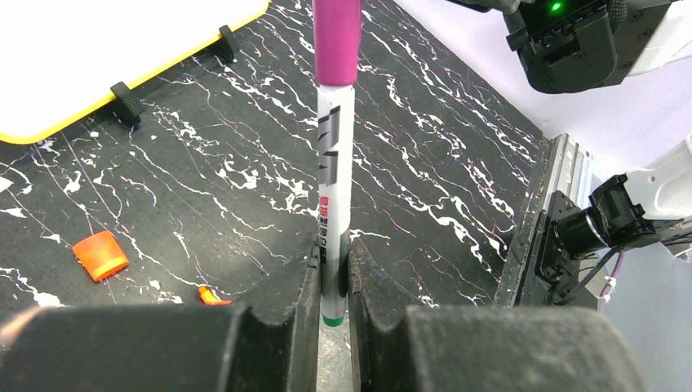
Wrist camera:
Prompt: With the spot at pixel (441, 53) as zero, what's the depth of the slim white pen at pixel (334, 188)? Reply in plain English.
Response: That's about -57 centimeters.

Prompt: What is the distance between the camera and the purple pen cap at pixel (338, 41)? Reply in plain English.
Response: 8 centimeters, roughly.

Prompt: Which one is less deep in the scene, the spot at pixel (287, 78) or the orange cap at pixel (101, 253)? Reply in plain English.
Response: The orange cap at pixel (101, 253) is closer to the camera.

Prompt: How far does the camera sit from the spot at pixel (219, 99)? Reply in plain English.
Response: Somewhere near 40 centimeters.

